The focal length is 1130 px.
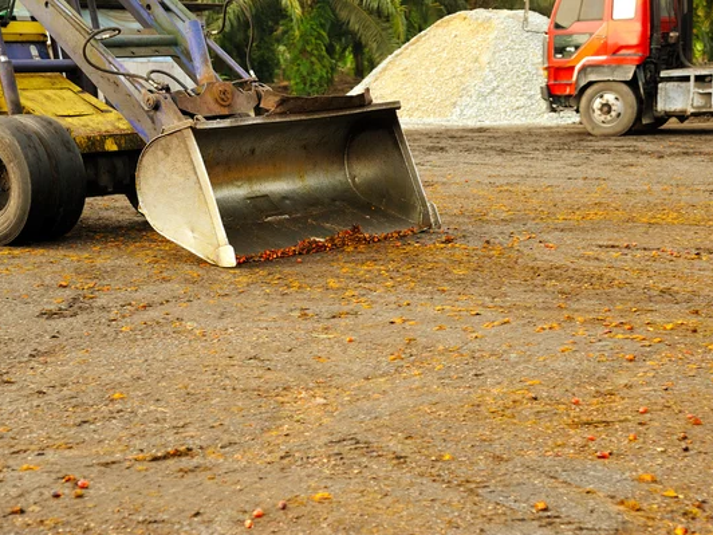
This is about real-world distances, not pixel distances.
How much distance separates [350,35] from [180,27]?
2386cm

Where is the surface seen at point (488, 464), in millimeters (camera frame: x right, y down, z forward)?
(440, 657, 3768)

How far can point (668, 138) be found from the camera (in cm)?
1738

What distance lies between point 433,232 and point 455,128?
1421cm

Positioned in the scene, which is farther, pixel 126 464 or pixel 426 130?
pixel 426 130

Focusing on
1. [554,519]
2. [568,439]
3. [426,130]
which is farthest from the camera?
[426,130]

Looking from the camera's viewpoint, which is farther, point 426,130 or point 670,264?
point 426,130

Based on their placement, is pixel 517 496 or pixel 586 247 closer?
pixel 517 496

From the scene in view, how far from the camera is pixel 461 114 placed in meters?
24.8

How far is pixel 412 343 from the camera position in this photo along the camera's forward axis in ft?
17.5

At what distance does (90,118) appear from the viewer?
27.9ft

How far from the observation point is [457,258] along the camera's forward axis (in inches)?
296

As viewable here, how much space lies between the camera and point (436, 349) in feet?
17.1

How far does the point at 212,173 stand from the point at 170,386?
321 centimetres

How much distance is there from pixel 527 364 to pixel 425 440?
107 centimetres

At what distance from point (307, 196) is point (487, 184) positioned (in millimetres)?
4412

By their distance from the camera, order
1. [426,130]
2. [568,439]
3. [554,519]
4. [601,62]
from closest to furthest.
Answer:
[554,519]
[568,439]
[601,62]
[426,130]

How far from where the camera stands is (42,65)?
8935 millimetres

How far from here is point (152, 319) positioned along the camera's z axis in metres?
5.91

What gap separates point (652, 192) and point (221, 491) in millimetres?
8330

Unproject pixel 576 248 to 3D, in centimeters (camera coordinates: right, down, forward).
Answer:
(154, -13, 790)

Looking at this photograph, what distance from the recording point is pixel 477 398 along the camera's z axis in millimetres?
4450

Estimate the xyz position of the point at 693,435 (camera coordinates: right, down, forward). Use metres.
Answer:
(1.19, 0.59, 3.99)
